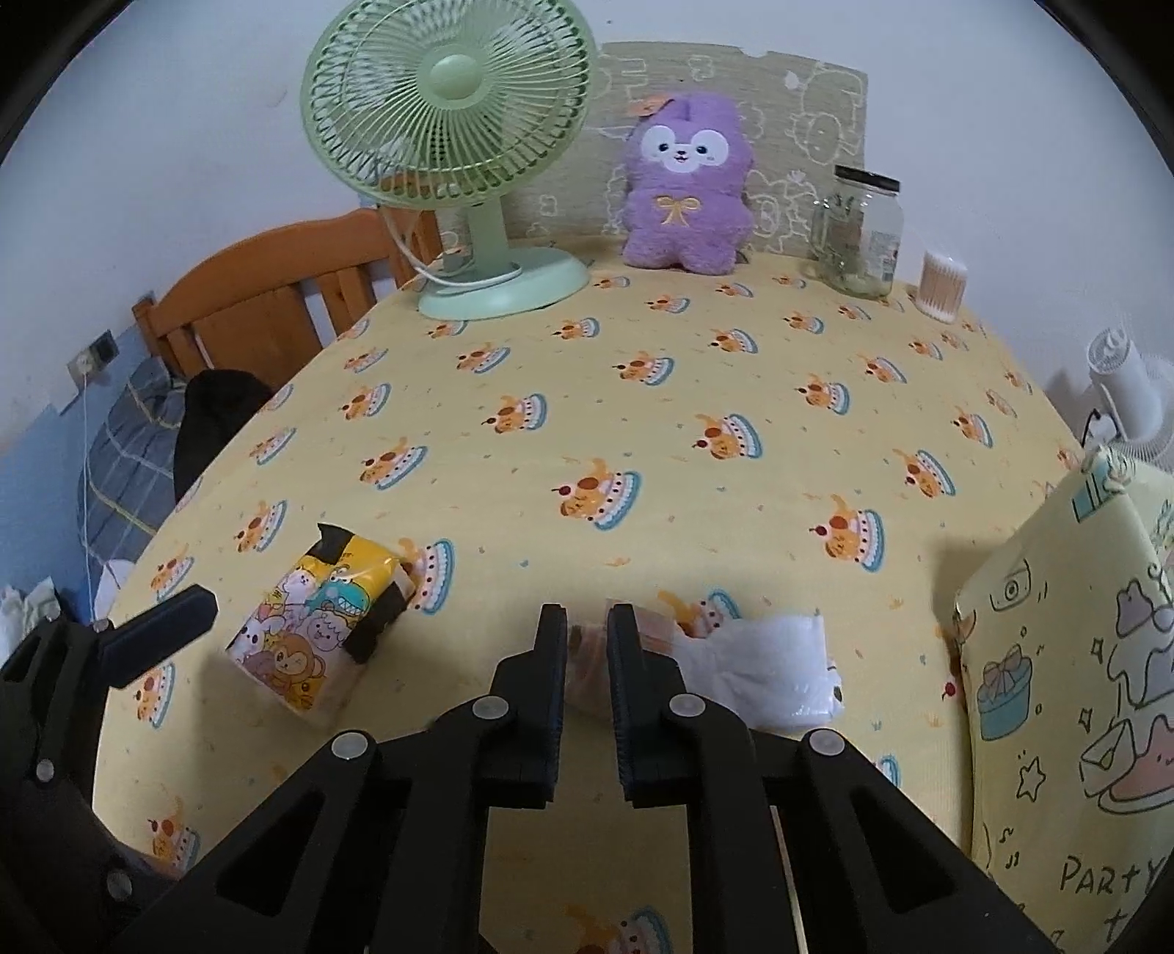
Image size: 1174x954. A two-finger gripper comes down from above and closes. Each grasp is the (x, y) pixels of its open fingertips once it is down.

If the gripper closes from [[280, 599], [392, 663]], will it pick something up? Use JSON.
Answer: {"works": true}

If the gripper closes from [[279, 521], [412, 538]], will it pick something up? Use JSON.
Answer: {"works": false, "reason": "slips"}

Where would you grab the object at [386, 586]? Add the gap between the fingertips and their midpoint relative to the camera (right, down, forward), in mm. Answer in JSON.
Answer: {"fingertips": [[301, 735], [403, 557]], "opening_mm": 87, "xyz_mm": [-90, 53, 153]}

